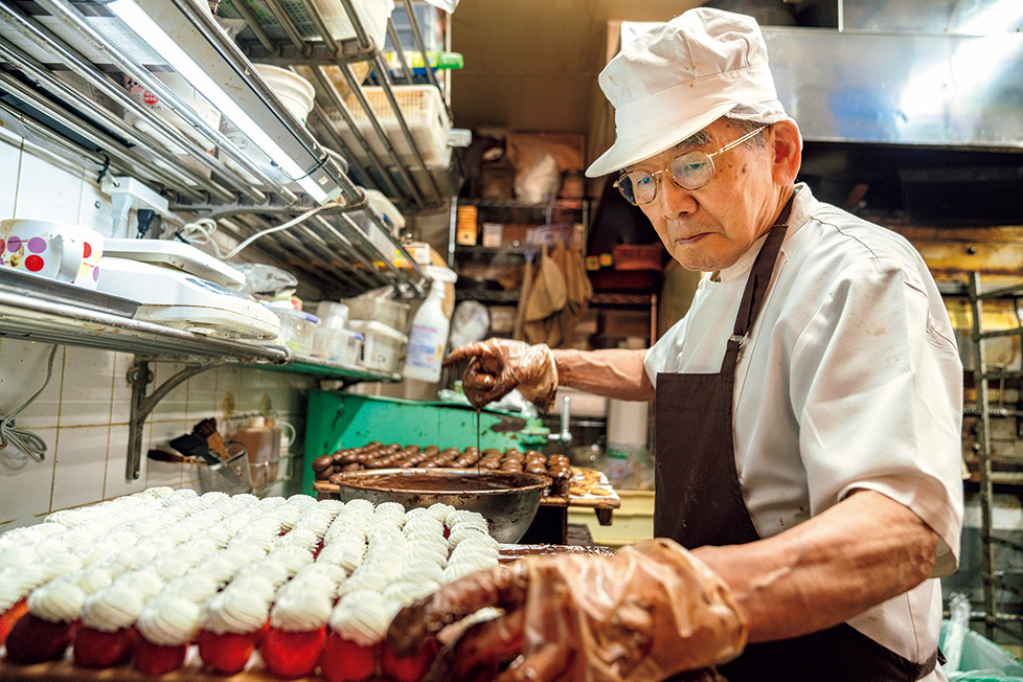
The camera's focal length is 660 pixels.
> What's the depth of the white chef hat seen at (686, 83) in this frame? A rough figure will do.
74 cm
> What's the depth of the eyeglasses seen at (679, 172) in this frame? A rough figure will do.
74 cm
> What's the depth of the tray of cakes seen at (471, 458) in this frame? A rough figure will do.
134 cm
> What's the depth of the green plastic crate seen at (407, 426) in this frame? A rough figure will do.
155 cm
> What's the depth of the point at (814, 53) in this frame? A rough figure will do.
141 cm
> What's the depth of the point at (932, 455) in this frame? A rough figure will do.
51 cm
